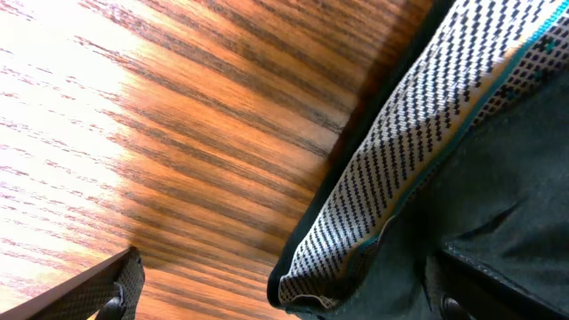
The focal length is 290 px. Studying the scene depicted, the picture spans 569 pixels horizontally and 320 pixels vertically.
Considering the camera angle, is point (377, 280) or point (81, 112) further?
point (377, 280)

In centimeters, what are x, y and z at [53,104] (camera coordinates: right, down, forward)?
(-5.1, -1.2, 6.3)

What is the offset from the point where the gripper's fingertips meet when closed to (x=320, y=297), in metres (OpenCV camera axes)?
(0.014, 0.017, 0.012)

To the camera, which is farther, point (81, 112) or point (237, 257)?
point (237, 257)

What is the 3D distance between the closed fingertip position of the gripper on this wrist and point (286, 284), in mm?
14

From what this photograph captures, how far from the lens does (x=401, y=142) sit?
70 millimetres

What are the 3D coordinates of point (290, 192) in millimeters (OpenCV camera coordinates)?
(1, 9, 80)

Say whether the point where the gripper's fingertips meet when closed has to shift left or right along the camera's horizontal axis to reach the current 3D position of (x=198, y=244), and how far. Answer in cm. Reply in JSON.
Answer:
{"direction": "left", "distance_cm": 2.7}

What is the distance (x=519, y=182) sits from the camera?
76 mm

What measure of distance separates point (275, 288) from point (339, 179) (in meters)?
0.05

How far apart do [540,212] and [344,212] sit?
56 millimetres

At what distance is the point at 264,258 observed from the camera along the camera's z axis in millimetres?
97

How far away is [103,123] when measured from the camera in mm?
66

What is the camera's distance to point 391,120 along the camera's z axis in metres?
0.07

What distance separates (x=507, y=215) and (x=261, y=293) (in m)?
0.09

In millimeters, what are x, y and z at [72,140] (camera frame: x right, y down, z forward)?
(-51, -5, 68)

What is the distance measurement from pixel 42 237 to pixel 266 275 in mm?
73

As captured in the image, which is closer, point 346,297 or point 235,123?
point 235,123

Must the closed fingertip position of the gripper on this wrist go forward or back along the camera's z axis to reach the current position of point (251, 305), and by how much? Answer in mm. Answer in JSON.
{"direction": "forward", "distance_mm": 21}

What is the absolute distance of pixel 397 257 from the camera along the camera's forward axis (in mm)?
95

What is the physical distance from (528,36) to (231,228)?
0.278 ft

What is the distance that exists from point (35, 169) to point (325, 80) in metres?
0.08

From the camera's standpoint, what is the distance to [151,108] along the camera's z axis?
64 mm

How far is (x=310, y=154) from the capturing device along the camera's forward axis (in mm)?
72

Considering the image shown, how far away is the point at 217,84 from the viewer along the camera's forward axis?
61 mm
